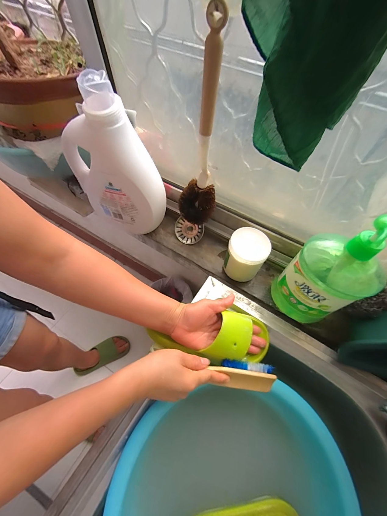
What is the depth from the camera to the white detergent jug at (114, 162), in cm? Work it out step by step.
Opposite edges: (76, 80), (153, 231)
Physical size parallel to the image plane ≈ 33.5 cm
Size in pixels = √((153 - 76)² + (231 - 80)²) = 169 px
Focal length ≈ 210 px
Distance from the camera = focal length · physical size / size in pixels = 210 · 33.5 / 169 = 41.6 cm
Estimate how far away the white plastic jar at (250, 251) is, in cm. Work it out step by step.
Opposite edges: (258, 229), (231, 279)
Physical size parallel to the image plane ≈ 12.5 cm
Size in pixels = √((258 - 231)² + (279 - 229)²) = 57 px
Distance from the camera = focal length · physical size / size in pixels = 210 · 12.5 / 57 = 46.1 cm
